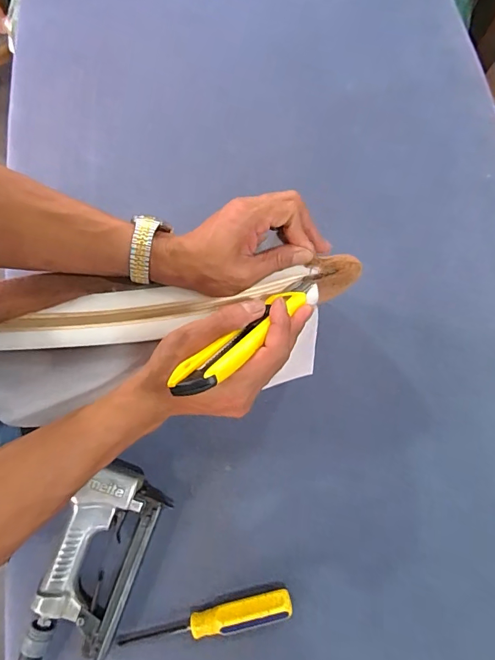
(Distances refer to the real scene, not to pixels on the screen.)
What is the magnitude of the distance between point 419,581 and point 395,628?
0.189ft

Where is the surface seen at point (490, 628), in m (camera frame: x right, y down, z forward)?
(0.282, 0.347, 0.494)

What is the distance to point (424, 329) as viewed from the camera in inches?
22.93

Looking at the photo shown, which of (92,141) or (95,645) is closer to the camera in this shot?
(95,645)

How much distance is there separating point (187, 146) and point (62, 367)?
44.1 centimetres

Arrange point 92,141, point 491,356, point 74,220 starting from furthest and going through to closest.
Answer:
point 92,141
point 491,356
point 74,220

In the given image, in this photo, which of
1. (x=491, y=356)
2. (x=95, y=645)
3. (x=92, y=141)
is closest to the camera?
(x=95, y=645)

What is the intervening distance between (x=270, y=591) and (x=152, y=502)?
168mm

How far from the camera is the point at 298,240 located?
1.184ft

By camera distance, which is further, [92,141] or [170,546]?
[92,141]

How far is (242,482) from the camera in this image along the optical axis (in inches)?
20.86

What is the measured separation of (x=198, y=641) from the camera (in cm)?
48.5

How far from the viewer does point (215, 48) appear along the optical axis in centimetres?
70.5

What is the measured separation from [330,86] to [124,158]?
351mm

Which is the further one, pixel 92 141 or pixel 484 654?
pixel 92 141

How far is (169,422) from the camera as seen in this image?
541 mm

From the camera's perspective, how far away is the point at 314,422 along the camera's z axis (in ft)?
1.805

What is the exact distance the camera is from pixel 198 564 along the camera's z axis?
20.14 inches

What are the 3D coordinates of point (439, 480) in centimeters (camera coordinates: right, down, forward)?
(24.1, 18.9, 53.5)

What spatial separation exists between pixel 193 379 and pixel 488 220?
535mm

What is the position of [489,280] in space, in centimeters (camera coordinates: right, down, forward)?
(33.8, -6.9, 59.3)

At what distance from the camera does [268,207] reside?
345mm

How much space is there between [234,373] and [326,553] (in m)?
0.326
